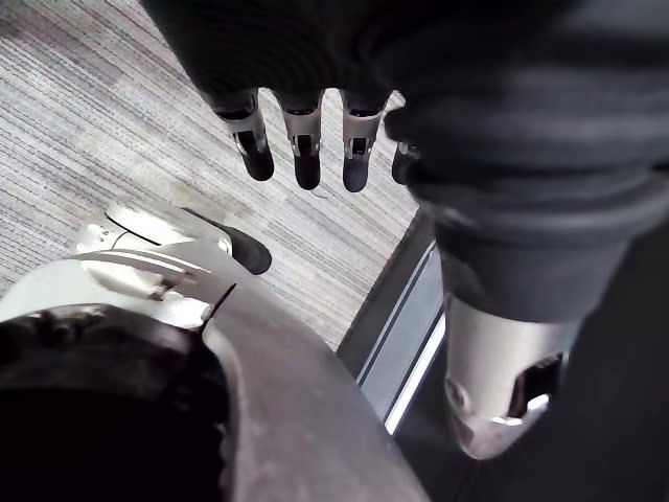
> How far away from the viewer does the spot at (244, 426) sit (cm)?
About 7.0 centimetres.
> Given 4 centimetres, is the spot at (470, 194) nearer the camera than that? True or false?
False.
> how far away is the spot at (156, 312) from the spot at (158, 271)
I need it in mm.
About 35 millimetres.
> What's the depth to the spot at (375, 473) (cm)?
About 8.2 centimetres.
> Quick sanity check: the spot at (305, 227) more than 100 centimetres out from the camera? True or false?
False.
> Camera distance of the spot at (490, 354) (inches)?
About 3.2 inches.
